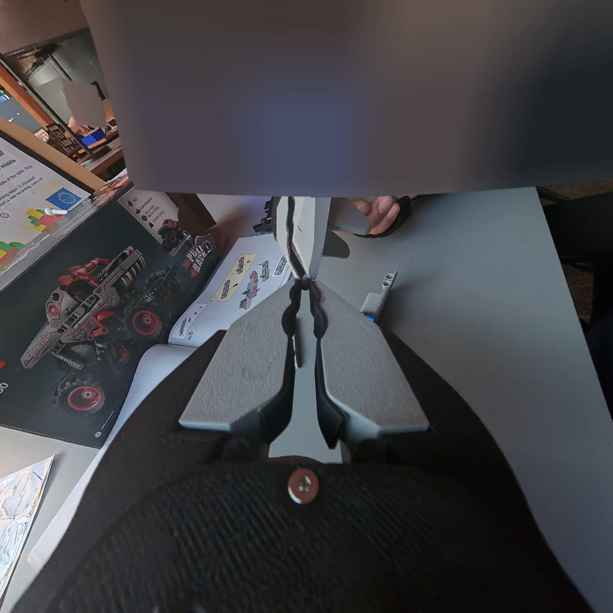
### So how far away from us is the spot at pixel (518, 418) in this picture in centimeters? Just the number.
15.0

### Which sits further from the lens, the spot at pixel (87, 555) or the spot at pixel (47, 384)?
spot at pixel (47, 384)

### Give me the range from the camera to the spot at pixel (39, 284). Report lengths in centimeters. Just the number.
20.6

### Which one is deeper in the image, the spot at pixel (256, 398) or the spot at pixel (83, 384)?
spot at pixel (83, 384)

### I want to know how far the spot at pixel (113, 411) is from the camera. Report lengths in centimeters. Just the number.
25.3

